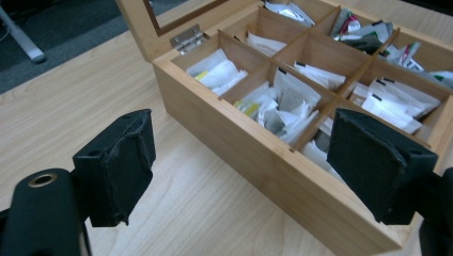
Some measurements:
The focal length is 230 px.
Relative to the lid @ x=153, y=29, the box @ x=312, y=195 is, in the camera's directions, 0.13 m to the right, 0.14 m down and 0.05 m back.
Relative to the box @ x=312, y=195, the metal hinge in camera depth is farther.
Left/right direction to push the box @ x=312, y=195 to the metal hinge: left.
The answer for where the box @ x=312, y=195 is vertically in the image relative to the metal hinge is down.
